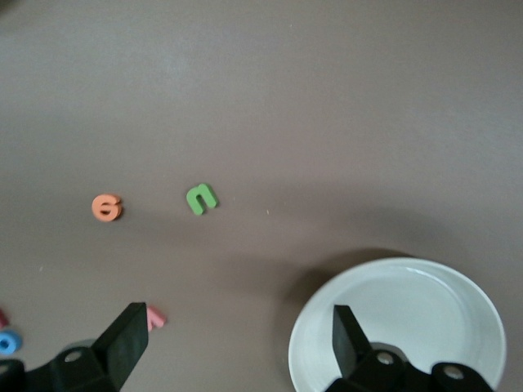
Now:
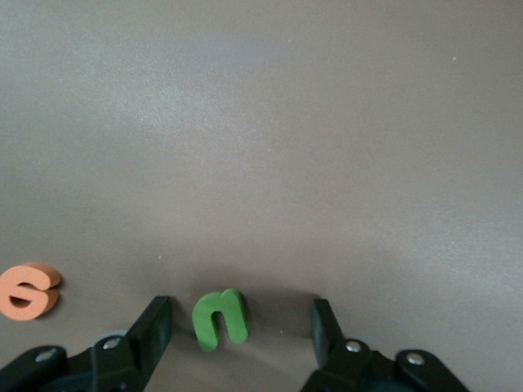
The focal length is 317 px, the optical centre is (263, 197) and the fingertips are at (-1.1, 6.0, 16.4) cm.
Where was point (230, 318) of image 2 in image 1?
[205, 197]
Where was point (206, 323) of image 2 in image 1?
[194, 201]
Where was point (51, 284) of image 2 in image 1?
[117, 201]
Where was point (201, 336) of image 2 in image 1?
[193, 207]
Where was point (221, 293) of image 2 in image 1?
[198, 185]
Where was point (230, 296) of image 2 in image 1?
[203, 187]
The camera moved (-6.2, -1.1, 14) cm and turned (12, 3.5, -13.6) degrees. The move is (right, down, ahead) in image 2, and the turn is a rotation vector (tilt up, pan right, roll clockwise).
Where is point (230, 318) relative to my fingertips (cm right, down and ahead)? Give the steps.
In image 1: (205, 197)
Lens distortion: small
Without the rotation = (205, 197) rotated by (-12, -3.5, 13.6) degrees = (177, 248)
Shift in y = 248 - 318 = -70 px
Pixels from centre = 248 - 197 = 51 px
Depth = (focal length * move down - pixels from centre * move ahead) / shift = (317 * (-1.1) - 51 * 14) / (-70) = (-348.7 - 714) / (-70) = -1062.7 / (-70) = 15.2 cm
Right of the camera = (x - centre x) * depth / focal length = (230 - 263) * 15.2 / 317 = -1.6 cm
Down from the camera = (y - centre y) * depth / focal length = (318 - 197) * 15.2 / 317 = 5.8 cm
From the fingertips = (right, down, depth) - fingertips = (-1.6, 5.8, 15.2) - (-1.1, 6.0, 16.4) = (-0.5, -0.2, -1.2) cm
Between the fingers? yes
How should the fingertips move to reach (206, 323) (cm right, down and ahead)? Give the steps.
In image 1: (194, 201)
Lens distortion: small
Without the rotation = (194, 201) rotated by (-12, -3.5, 13.6) degrees = (165, 249)
Shift in y = 249 - 323 = -74 px
Pixels from centre = 249 - 197 = 52 px
Depth = (focal length * move down - pixels from centre * move ahead) / shift = (317 * (-1.1) - 52 * 14) / (-74) = (-348.7 - 728) / (-74) = -1076.7 / (-74) = 14.6 cm
Right of the camera = (x - centre x) * depth / focal length = (206 - 263) * 14.6 / 317 = -2.6 cm
Down from the camera = (y - centre y) * depth / focal length = (323 - 197) * 14.6 / 317 = 5.8 cm
From the fingertips = (right, down, depth) - fingertips = (-2.6, 5.8, 14.6) - (-1.1, 6.0, 16.4) = (-1.5, -0.2, -1.8) cm
Between the fingers? yes
